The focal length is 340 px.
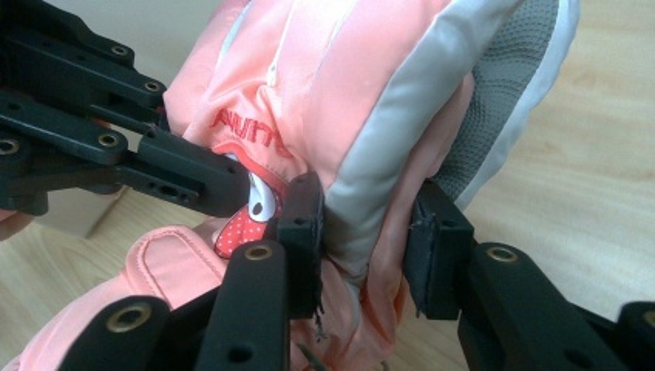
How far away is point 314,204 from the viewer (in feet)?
0.259

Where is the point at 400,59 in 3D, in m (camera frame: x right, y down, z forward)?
(0.014, -0.024, 0.064)

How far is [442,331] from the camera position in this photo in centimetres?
17.6

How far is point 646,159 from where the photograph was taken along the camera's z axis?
0.189 meters

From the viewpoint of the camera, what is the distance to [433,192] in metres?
0.088

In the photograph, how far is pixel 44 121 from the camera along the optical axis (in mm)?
91

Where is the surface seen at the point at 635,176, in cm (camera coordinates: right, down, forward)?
(17.3, -0.5, 18.6)

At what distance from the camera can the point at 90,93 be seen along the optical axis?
0.404 feet

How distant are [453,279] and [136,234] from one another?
0.838 feet

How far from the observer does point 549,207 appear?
19.1 cm

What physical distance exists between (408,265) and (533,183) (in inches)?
6.04

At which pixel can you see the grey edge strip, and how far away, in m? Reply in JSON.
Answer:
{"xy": [363, 248], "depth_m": 0.087}

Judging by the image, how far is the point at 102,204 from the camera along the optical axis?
0.884 ft

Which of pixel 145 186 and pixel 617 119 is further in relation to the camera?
pixel 617 119

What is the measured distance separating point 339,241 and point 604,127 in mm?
210

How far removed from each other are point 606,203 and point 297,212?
0.637 feet

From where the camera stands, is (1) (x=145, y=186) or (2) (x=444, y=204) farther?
(1) (x=145, y=186)

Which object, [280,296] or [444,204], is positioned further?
[444,204]
